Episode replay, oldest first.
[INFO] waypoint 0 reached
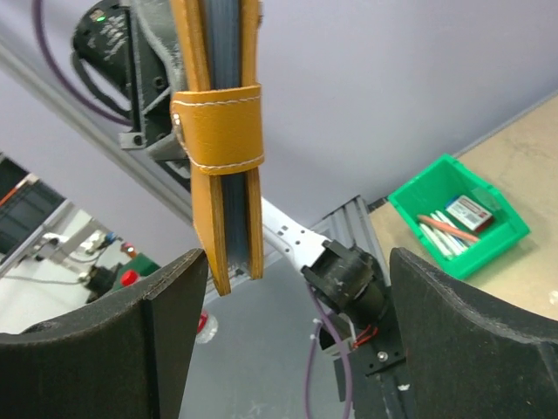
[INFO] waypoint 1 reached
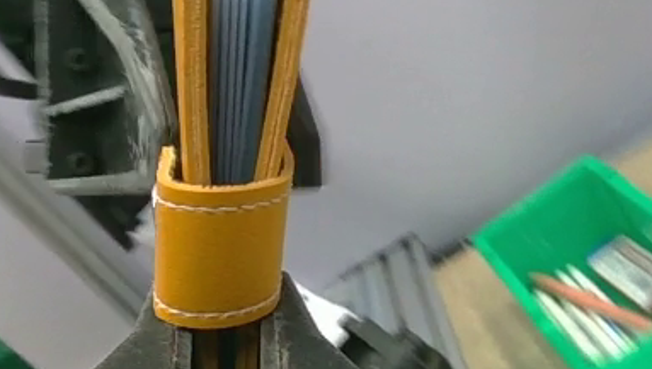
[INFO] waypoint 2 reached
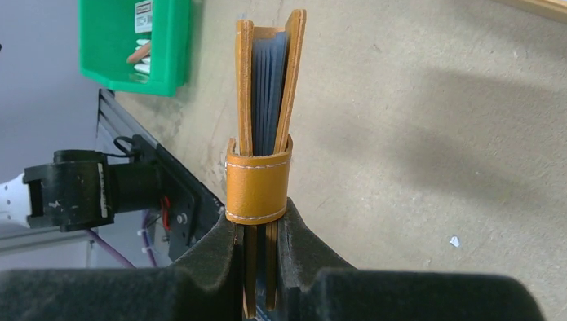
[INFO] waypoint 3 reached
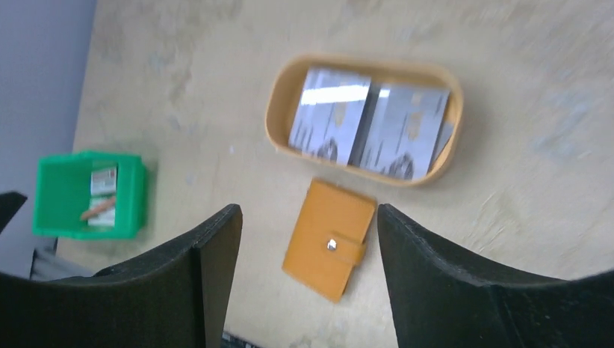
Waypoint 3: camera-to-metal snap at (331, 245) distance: 31.5 centimetres
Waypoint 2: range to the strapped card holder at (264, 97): 10.4 centimetres
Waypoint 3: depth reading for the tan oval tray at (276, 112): 35.2 centimetres
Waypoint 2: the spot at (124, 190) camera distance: 41.4 centimetres
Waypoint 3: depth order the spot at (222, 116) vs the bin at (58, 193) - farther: the bin at (58, 193)
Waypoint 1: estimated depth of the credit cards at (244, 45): 10.0 centimetres
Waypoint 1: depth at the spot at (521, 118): 78.4 centimetres
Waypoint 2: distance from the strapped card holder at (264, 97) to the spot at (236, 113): 24.4 centimetres
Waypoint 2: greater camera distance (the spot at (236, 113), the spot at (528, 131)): the spot at (236, 113)
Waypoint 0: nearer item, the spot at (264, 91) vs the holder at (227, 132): the holder at (227, 132)
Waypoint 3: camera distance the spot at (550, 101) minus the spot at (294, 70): -8.9 centimetres
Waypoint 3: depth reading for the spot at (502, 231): 26.5 centimetres
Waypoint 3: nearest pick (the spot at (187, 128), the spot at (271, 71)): the spot at (271, 71)
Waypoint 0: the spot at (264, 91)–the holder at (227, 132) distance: 62.7 centimetres
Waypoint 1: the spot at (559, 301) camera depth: 63.5 centimetres
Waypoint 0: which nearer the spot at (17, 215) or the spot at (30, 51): the spot at (30, 51)
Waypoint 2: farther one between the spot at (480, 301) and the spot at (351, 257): the spot at (351, 257)
